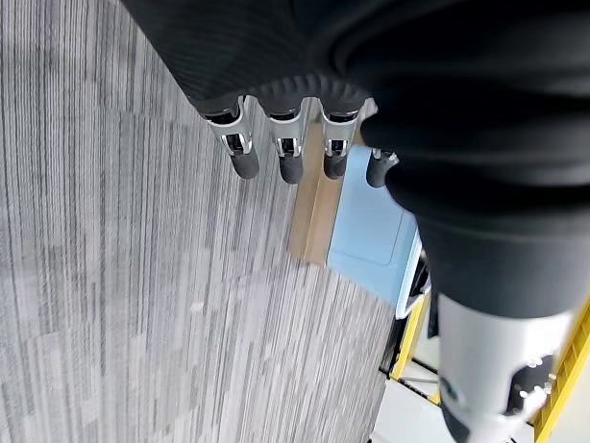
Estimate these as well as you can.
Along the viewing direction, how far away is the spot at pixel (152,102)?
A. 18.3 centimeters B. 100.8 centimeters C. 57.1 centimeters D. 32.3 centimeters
C
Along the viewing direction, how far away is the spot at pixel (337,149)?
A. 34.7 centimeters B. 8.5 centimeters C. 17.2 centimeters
C
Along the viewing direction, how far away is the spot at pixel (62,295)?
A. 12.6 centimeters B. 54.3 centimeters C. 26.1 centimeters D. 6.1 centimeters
B
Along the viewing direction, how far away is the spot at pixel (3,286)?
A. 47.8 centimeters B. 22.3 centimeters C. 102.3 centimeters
A
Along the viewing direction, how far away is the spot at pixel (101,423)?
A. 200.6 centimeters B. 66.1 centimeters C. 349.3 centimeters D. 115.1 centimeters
B
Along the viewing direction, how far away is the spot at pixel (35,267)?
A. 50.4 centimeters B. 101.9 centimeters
A
